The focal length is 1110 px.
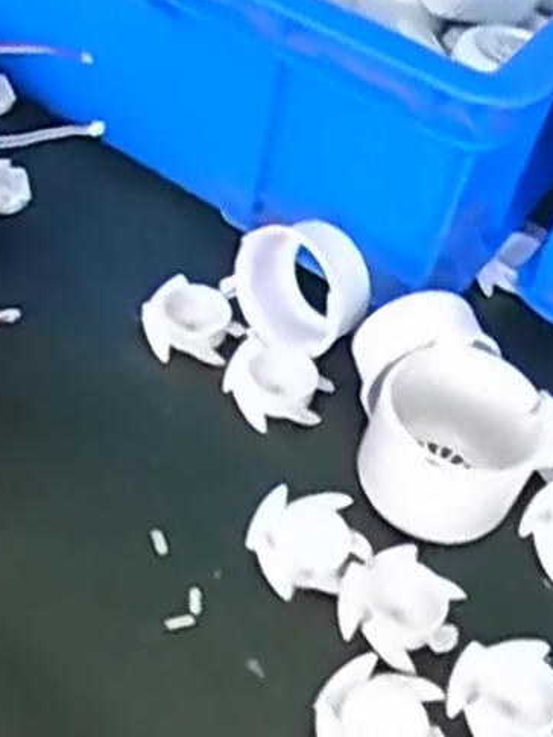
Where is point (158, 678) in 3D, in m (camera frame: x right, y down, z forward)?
(-0.037, 0.097, 0.348)

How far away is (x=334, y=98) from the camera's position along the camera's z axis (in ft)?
1.424

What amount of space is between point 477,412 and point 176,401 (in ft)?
0.371

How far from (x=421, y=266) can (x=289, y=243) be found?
0.054 metres

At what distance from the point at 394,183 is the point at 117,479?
6.29 inches

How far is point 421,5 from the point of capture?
579 mm

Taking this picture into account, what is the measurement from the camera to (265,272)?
452 mm

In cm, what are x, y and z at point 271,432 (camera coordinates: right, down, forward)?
(-0.2, 2.4, 42.5)

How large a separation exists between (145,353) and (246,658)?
13.4 centimetres

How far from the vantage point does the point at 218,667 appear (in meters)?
0.355

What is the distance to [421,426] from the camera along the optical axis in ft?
1.344

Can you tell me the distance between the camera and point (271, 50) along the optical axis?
439 millimetres

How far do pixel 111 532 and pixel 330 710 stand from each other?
95 millimetres

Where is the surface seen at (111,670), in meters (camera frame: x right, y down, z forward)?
(-0.051, 0.093, 0.344)

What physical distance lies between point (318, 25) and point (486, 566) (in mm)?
209

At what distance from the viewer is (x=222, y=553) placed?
0.383 m

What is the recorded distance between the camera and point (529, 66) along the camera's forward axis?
405 millimetres

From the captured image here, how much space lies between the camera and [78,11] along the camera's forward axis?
595 mm
